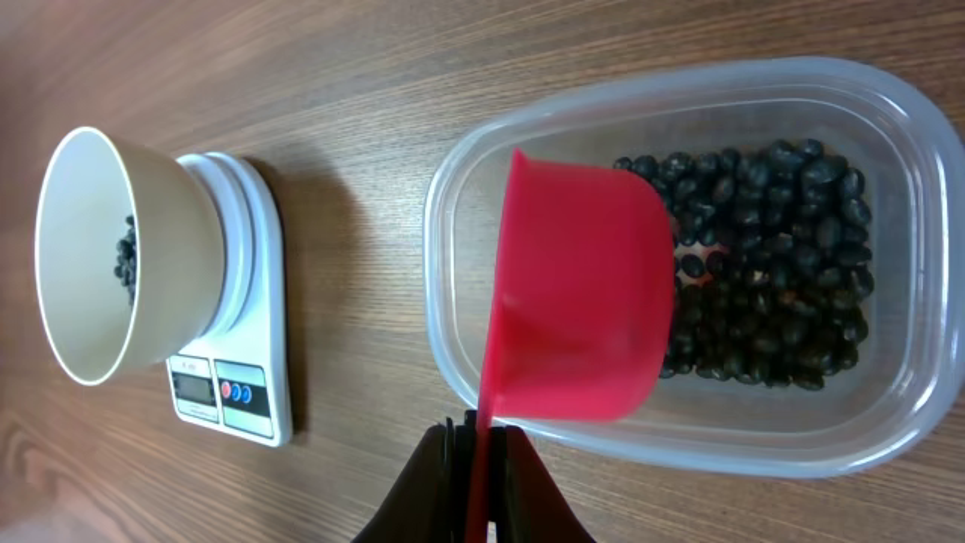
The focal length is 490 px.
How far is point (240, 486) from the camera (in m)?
0.41
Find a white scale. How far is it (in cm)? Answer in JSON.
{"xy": [226, 370], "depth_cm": 37.2}
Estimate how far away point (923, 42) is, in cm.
17.0
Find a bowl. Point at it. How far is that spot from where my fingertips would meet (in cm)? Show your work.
Where the fingertips would meet: pixel (476, 450), depth ≈ 9.5 cm
Bowl: pixel (88, 189), depth ≈ 36.4 cm
Ahead = object depth − fingertip depth = 36.4 − 9.5 = 26.9 cm
Right of the fingertips ≈ -29.3 cm
Down from the fingertips ≈ -9.6 cm
Straight-line distance = √(ahead² + right² + down²) = √(26.9² + (-29.3)² + (-9.6)²) = 40.9 cm
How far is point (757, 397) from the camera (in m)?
0.20
